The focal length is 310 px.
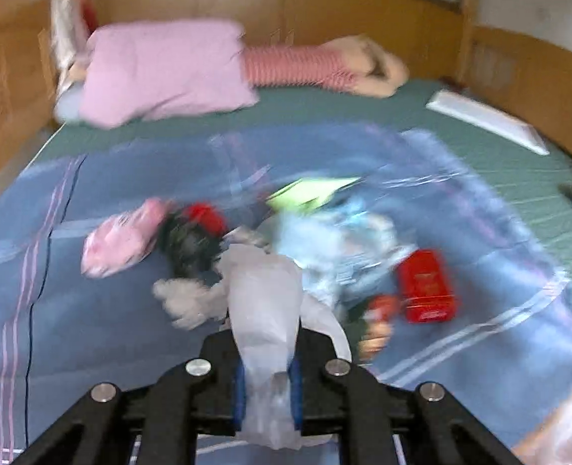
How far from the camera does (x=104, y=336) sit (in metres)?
0.26

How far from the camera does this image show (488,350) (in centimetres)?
26.4

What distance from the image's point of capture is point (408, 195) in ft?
1.58

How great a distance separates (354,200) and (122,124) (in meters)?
0.63

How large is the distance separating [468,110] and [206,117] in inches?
39.62

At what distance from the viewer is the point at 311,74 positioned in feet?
3.21

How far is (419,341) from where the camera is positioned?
0.28m

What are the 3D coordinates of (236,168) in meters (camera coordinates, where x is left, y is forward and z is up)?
(0.084, 0.518, 0.111)

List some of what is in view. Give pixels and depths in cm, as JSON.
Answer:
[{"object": "pink pillow", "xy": [168, 70], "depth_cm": 71.9}, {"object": "green paper", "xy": [309, 193], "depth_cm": 36.4}, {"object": "red box", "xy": [426, 286], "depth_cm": 30.8}, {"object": "pink wrapper", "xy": [118, 241], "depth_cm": 31.4}, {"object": "blue blanket", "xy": [28, 311], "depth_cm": 25.6}, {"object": "crumpled white plastic bag", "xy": [263, 306], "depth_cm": 9.6}]

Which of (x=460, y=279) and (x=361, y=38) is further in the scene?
(x=361, y=38)

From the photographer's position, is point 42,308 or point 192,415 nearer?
point 192,415

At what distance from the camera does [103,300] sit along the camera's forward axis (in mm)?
290

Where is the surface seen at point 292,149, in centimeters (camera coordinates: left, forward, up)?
(-1.3, 58.8, 16.2)

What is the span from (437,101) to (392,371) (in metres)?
1.13

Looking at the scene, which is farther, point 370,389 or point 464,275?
point 464,275

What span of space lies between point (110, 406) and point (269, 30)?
1435mm

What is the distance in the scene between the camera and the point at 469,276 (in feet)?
1.15

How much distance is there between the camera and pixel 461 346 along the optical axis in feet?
0.89
